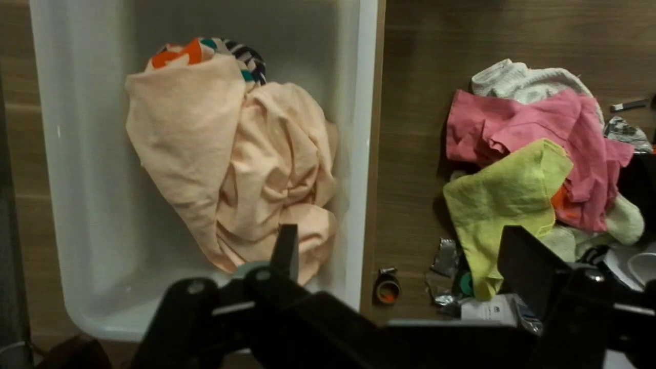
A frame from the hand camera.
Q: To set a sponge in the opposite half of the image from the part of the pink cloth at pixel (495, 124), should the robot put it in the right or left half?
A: Left
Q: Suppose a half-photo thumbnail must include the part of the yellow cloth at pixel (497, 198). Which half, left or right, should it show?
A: Right
